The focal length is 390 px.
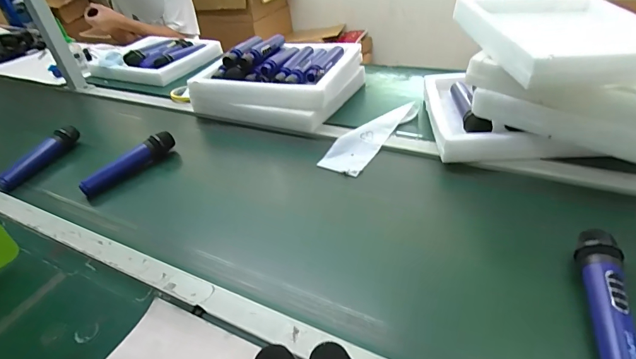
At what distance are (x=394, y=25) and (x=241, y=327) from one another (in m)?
2.452

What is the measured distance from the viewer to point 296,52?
3.310 ft

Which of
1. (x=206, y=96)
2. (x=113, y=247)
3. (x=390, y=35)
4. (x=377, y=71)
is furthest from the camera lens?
(x=390, y=35)

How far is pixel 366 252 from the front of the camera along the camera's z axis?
29.71 inches

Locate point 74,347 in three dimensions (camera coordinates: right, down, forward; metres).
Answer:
(-0.302, 0.208, 0.481)

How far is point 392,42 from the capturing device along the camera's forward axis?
262.5 cm

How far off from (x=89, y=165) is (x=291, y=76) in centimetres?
56.4

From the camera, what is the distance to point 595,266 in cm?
45.8

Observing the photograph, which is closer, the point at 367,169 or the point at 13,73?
the point at 367,169

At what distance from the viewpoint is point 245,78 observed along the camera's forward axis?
94.0 cm

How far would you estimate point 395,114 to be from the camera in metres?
0.842

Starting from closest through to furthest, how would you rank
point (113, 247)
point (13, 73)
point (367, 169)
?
1. point (113, 247)
2. point (367, 169)
3. point (13, 73)

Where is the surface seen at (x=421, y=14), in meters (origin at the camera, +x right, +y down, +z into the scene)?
(0.654, -1.036, 2.449)

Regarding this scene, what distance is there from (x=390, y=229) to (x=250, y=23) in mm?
2116

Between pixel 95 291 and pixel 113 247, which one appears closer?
pixel 95 291

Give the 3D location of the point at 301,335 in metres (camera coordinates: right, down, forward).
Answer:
(-0.020, 0.185, 0.460)

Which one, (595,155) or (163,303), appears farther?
(595,155)

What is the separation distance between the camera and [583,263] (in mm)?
474

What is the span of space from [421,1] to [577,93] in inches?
83.04

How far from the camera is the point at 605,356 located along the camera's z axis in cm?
39.4

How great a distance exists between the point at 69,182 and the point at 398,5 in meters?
2.207

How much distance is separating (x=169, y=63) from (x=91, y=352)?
3.087 ft

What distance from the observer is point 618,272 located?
444mm
